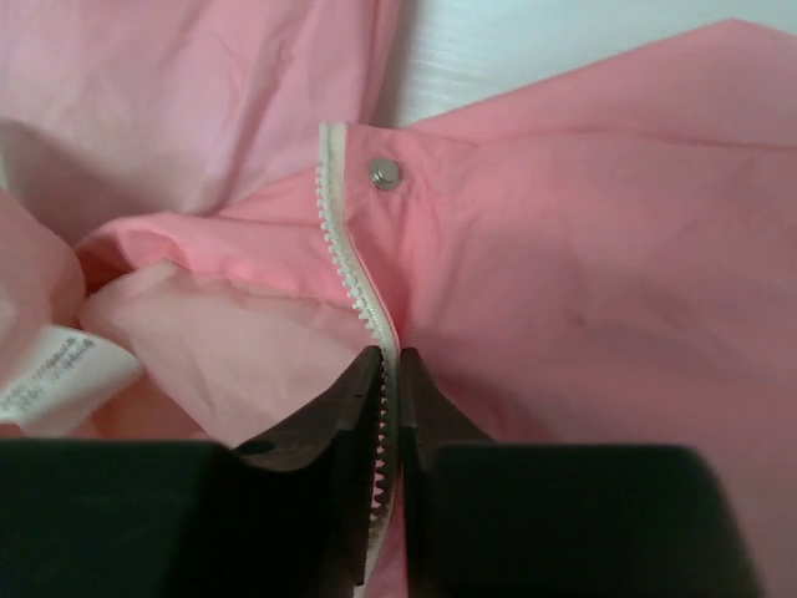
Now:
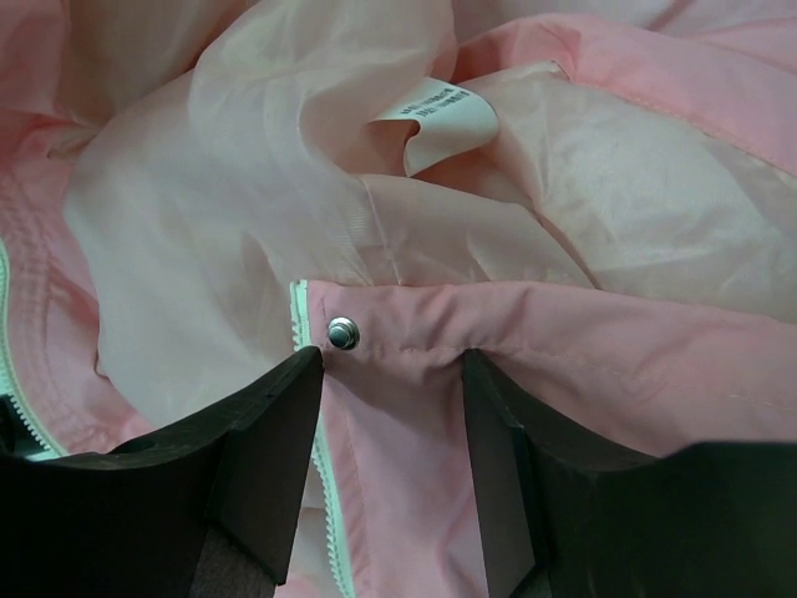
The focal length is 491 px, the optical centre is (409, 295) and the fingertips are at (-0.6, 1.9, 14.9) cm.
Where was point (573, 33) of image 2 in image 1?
[166, 237]
